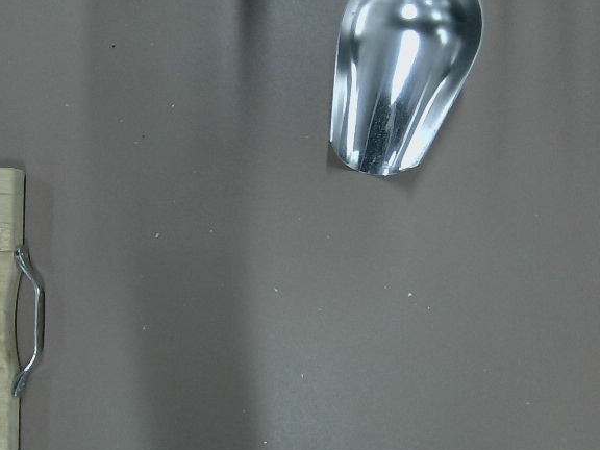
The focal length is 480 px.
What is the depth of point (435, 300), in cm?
37.1
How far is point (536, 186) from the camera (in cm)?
36.7
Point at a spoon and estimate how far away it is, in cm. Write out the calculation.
Pixel: (410, 33)
Edges: (336, 69), (463, 82)
Size in pixels = sqrt((463 - 336)**2 + (82 - 69)**2) = 128 px
True size ~ 9.1 cm
Depth = focal length * true size / size in pixels = 480 * 9.1 / 128 = 34.1 cm
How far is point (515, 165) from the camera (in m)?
0.368
